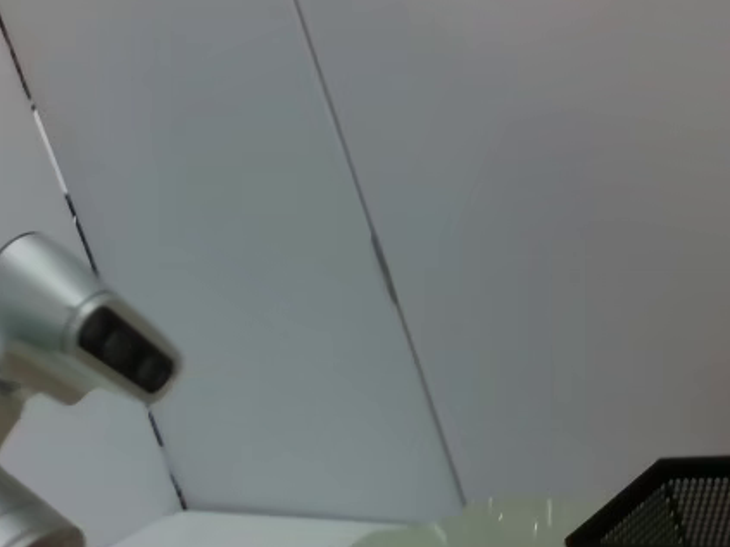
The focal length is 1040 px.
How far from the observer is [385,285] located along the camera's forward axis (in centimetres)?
69.6

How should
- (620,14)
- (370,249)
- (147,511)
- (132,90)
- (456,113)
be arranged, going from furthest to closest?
(147,511), (132,90), (370,249), (456,113), (620,14)

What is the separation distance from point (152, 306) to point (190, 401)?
91mm

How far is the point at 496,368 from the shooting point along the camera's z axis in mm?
649

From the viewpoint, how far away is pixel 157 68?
796mm

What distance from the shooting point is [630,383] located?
0.583 metres

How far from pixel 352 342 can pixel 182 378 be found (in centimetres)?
24.4

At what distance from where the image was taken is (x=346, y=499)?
2.641 feet

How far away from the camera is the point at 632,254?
1.827ft

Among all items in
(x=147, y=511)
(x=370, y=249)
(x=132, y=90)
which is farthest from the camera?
(x=147, y=511)

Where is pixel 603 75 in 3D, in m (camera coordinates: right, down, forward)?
(0.118, -0.099, 0.537)

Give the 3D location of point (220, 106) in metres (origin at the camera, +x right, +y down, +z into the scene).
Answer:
(-0.105, -0.121, 0.758)

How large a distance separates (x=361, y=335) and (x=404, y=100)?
0.582ft

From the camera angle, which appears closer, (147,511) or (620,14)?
(620,14)

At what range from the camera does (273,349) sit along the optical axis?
808mm

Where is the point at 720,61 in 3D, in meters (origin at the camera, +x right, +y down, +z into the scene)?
(0.161, -0.096, 0.495)

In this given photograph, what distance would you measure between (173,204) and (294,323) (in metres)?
0.150

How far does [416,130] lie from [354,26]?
2.91 inches

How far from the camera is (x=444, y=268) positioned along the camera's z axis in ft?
2.141

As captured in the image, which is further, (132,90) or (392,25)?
(132,90)

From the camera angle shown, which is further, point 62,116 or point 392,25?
point 62,116

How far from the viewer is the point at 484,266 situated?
24.78 inches

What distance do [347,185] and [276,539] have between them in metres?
0.307
